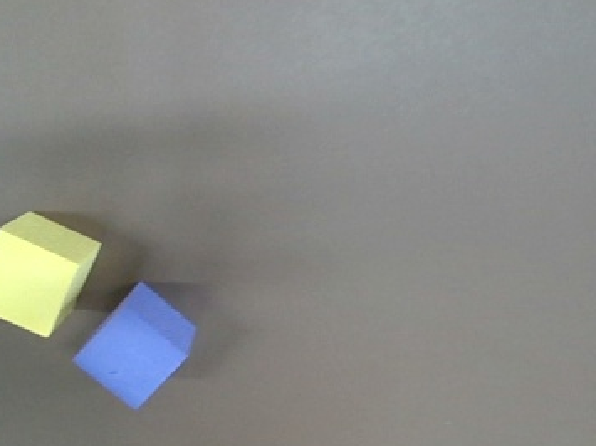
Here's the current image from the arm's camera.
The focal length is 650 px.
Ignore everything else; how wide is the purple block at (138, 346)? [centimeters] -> 6.3 cm
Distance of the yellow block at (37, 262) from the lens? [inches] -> 17.8 in
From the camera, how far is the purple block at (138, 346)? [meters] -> 0.475 m
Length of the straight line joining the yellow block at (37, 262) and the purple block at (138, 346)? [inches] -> 3.6 in
